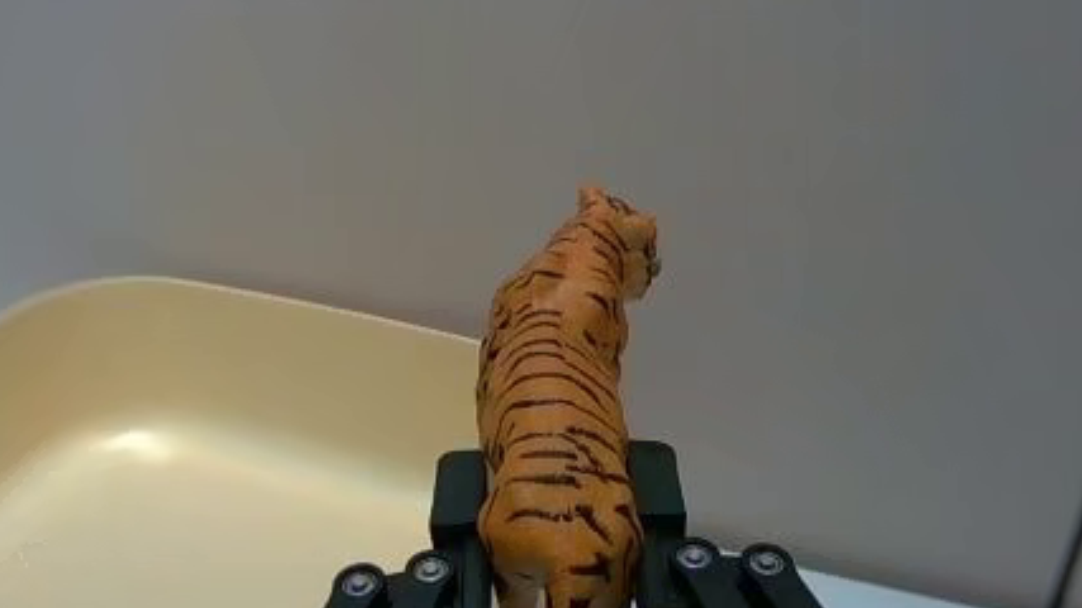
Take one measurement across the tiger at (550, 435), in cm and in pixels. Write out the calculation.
True span ≈ 2.5 cm
Opposite edges: (478, 431), (628, 441)
Span in the image = sqrt((628 - 478)^2 + (441 - 431)^2) = 150 px
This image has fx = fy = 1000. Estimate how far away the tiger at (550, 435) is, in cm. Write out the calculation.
Distance from the camera = focal length * true span / span in the image = 1000 * 2.5 / 150 = 16.7 cm
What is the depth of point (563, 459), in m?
0.16
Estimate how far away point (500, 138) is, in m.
0.38
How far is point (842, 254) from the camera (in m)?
0.36
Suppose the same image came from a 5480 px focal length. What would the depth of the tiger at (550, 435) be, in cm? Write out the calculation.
Distance from the camera = focal length * true span / span in the image = 5480 * 2.5 / 150 = 91.3 cm
